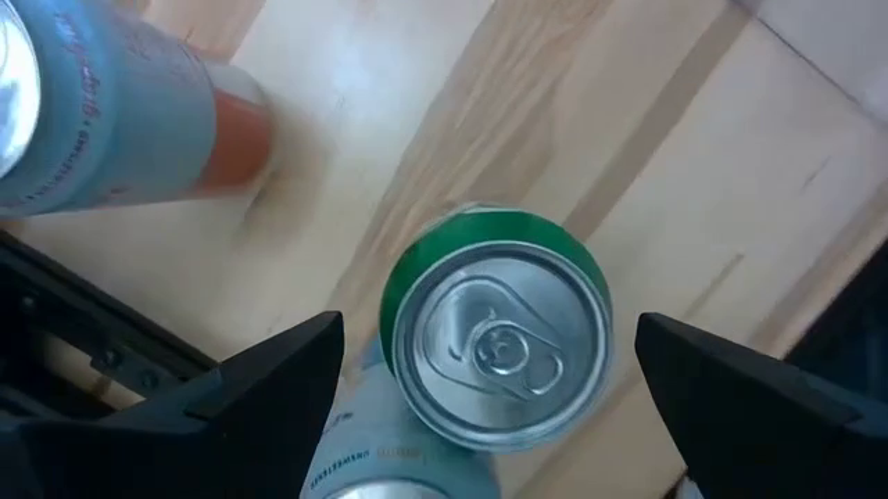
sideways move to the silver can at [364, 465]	left by 3.2 cm
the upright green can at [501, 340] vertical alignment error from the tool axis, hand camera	down by 0.3 cm
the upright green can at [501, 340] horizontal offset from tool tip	right by 0.3 cm
